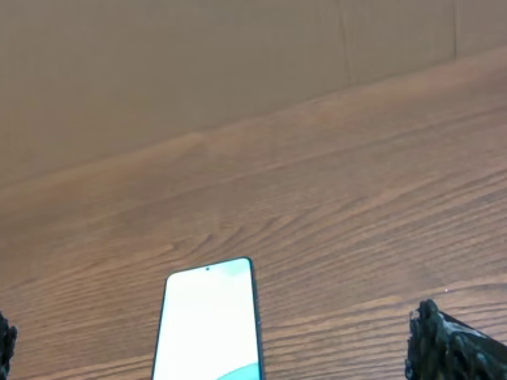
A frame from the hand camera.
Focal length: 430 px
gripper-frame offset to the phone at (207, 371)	Left by 0.3 cm, then down by 16.2 cm, then forward by 12.2 cm
